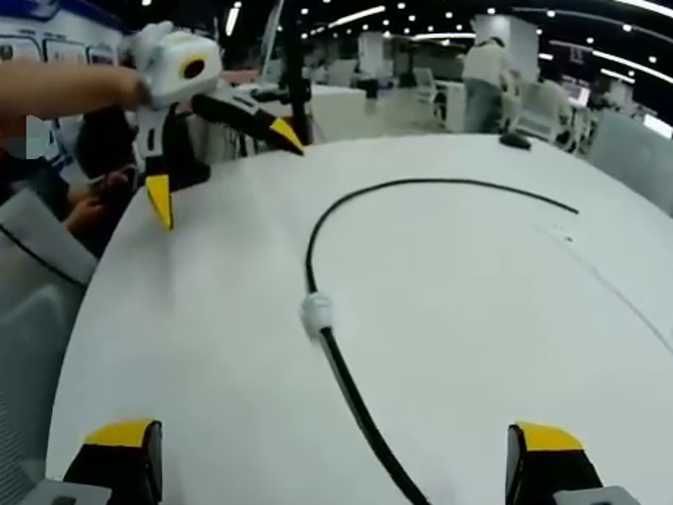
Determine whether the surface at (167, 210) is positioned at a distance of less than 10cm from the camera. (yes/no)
no
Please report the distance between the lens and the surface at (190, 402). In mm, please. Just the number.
174
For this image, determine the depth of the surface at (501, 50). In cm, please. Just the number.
258
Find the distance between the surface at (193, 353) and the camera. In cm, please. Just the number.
21
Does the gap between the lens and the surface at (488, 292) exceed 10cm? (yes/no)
yes
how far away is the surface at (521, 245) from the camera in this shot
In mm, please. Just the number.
319
